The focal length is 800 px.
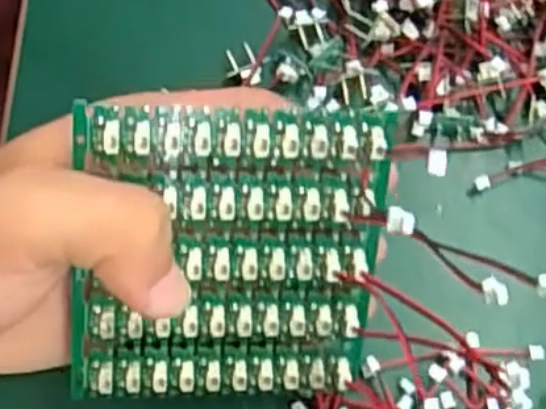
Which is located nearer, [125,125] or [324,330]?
[125,125]

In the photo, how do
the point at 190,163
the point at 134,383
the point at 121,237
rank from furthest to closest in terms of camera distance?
the point at 134,383, the point at 190,163, the point at 121,237

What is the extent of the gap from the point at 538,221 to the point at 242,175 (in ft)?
0.401

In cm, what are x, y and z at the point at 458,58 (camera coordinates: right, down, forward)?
(6.7, -5.3, 29.1)

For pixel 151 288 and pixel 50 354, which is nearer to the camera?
pixel 151 288

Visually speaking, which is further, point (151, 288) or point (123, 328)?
point (123, 328)

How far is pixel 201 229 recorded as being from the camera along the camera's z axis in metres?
0.215

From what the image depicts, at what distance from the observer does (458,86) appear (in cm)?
28.7

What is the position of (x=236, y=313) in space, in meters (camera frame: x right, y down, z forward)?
(-0.010, 0.030, 0.227)

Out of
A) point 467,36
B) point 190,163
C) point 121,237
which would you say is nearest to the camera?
point 121,237

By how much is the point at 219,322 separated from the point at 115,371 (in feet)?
0.109

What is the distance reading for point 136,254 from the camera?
184 millimetres

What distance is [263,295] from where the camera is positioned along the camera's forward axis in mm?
227

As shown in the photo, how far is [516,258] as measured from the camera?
27.5cm

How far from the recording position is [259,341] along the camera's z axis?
0.236 m

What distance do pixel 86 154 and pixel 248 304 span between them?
2.49 inches

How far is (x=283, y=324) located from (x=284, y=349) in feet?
0.036

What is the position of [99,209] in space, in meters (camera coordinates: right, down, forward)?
(-0.040, 0.001, 0.183)

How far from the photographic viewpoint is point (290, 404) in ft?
0.836

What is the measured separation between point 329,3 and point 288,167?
0.117 meters

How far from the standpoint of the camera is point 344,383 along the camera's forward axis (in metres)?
0.237

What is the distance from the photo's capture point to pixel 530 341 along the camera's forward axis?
268mm
